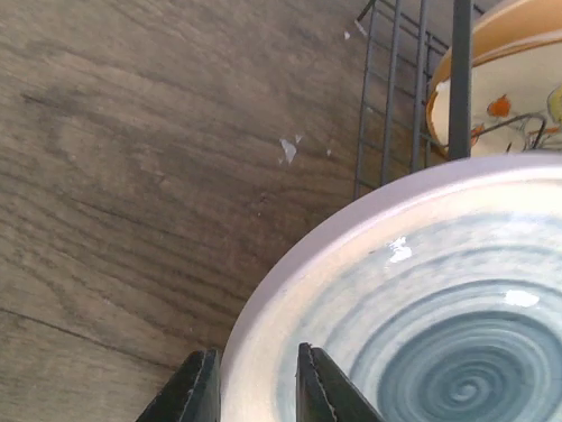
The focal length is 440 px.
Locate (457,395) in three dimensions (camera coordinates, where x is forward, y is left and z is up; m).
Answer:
(0.165, -0.065, -0.069)

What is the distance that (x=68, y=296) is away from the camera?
0.195 metres

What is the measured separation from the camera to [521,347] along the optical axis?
0.531 ft

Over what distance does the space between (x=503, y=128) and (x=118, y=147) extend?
0.268 metres

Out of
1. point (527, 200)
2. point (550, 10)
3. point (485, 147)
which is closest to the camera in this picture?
point (527, 200)

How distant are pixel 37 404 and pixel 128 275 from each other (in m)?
0.067

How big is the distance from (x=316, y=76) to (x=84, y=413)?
250mm

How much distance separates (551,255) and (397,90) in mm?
240

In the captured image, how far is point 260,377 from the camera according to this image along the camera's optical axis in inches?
5.10

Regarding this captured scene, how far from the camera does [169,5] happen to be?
0.867 feet

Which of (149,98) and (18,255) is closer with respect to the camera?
(18,255)

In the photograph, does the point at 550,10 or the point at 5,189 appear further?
the point at 550,10

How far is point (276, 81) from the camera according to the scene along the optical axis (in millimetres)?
293

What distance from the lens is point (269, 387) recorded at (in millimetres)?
133

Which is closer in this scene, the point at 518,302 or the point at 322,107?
the point at 518,302

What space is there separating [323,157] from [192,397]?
0.794 ft

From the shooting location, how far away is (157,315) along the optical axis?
0.214 meters

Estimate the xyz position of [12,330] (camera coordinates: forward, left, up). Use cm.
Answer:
(18.0, 11.5, -5.1)

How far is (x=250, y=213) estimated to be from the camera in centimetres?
25.7

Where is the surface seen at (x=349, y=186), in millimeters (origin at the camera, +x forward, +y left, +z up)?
(304, -46, 16)

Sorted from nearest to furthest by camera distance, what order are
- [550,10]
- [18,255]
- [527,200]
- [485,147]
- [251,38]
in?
1. [527,200]
2. [18,255]
3. [550,10]
4. [251,38]
5. [485,147]

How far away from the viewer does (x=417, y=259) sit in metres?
0.135

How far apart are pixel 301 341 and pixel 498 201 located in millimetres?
71
